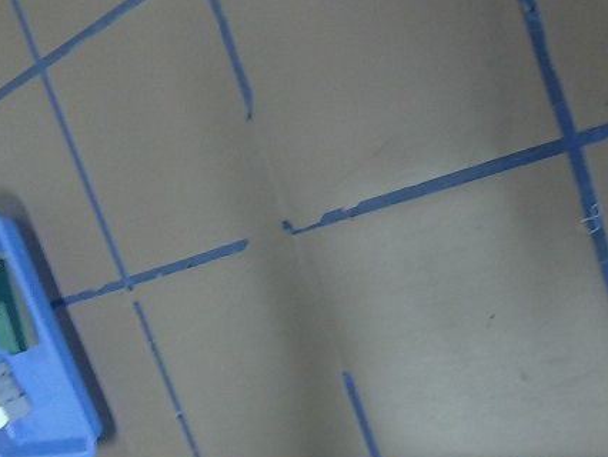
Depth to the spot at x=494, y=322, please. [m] 0.49 m
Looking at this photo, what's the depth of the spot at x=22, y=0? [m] 0.71 m
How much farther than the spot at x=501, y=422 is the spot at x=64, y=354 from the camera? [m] 0.29 m
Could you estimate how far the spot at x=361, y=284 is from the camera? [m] 0.55 m
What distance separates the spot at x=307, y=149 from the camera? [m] 0.55 m
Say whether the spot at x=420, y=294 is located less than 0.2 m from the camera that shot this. no
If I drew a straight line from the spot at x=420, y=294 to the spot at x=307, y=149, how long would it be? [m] 0.15 m
